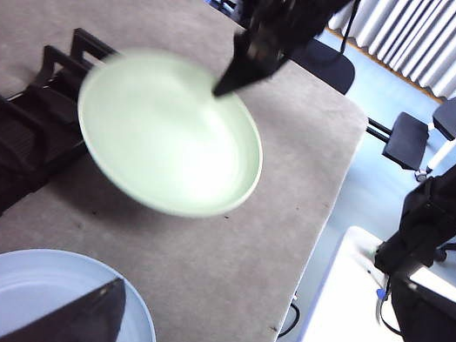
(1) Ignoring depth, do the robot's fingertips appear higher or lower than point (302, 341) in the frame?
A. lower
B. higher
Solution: B
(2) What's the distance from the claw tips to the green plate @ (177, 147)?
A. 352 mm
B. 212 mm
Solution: A
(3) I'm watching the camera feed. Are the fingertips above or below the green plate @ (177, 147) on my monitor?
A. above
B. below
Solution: B
